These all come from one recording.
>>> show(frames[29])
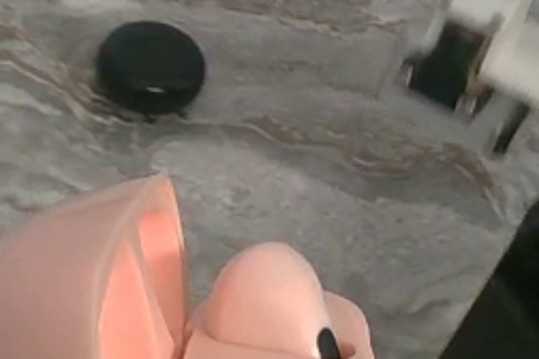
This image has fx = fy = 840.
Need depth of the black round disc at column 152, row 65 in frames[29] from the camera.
0.371 m.
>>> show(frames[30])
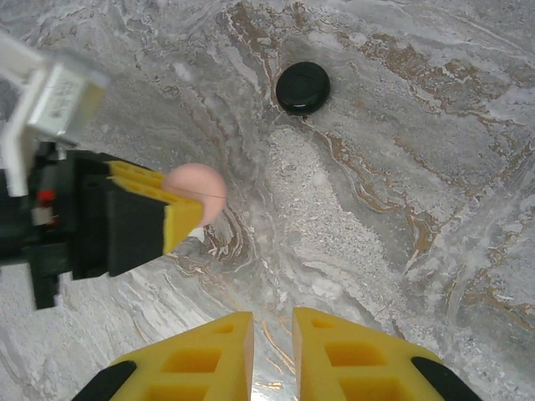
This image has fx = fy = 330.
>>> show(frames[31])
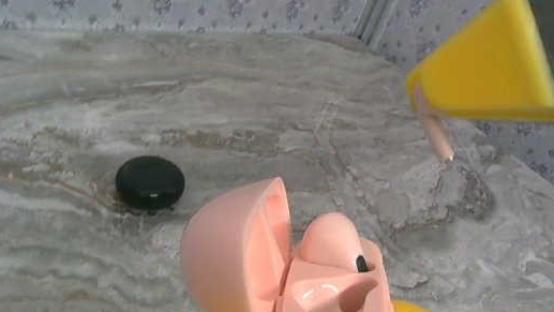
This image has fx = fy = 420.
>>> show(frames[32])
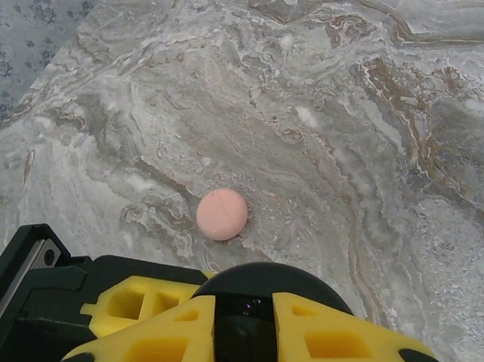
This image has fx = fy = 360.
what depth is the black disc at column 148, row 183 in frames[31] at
0.309 m.
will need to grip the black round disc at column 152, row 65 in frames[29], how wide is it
0.048 m.
